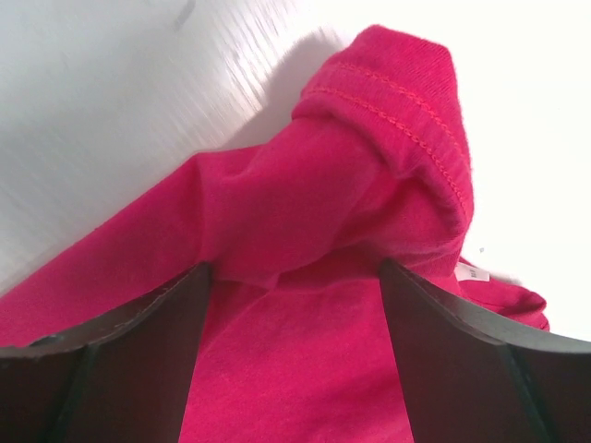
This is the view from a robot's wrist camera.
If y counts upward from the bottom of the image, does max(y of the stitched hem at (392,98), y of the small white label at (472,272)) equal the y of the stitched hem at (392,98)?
yes
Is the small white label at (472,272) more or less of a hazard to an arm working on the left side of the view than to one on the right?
less
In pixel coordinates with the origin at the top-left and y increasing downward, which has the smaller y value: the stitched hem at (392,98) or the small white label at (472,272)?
the stitched hem
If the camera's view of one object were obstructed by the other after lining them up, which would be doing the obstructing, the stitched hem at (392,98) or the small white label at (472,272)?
the stitched hem
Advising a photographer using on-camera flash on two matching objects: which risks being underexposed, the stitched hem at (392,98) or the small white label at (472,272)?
the small white label
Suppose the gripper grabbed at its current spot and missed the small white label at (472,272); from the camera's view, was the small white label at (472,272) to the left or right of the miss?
right
